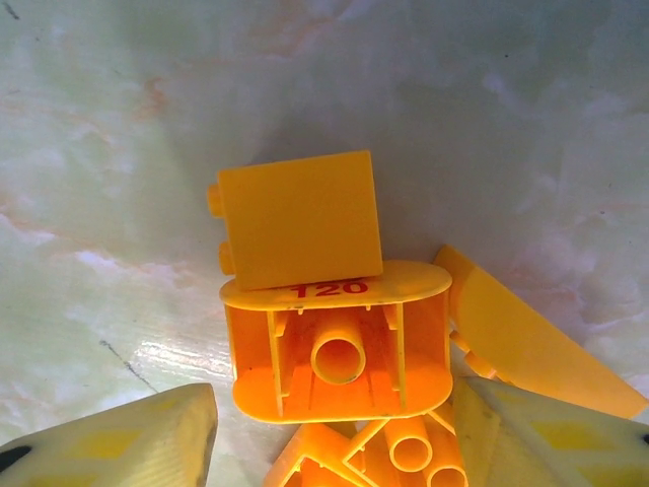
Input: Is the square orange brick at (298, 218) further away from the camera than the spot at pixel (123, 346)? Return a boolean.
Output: false
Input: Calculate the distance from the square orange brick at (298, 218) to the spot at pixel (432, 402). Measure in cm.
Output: 5.8 centimetres
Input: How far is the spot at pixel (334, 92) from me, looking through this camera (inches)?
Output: 4.8 inches
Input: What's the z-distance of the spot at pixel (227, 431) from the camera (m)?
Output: 0.147 metres
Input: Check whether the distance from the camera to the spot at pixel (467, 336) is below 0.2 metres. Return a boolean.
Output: true
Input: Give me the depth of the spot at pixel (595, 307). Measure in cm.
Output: 13.5 centimetres
